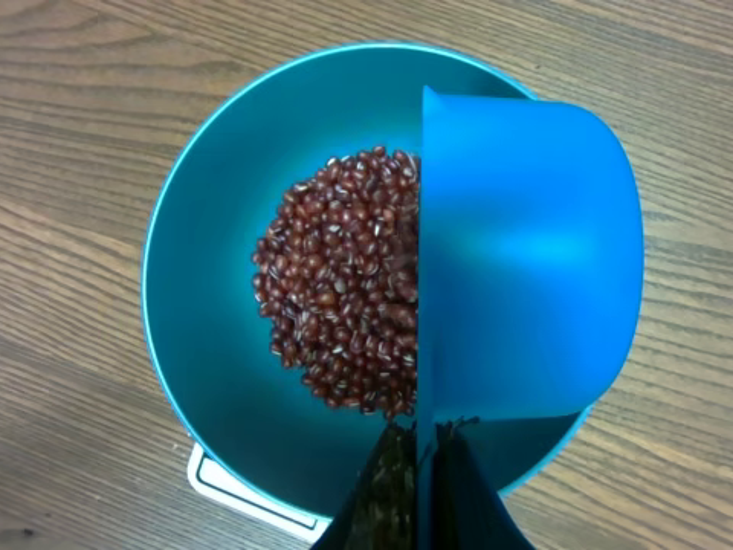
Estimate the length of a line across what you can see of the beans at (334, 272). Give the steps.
Real span ~ 11.2 cm
Opposite edges: (333, 406), (336, 157)
Span in pixels = sqrt((336 - 333)**2 + (406 - 157)**2) = 249 px
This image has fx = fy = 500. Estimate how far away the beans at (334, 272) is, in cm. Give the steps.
Distance = focal length * real span / span in pixels = 500 * 11.2 / 249 = 22.5 cm
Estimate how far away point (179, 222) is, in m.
0.181
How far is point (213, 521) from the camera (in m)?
0.268
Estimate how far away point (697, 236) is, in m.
0.269
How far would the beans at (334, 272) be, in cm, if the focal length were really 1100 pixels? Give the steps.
Distance = focal length * real span / span in pixels = 1100 * 11.2 / 249 = 49.5 cm
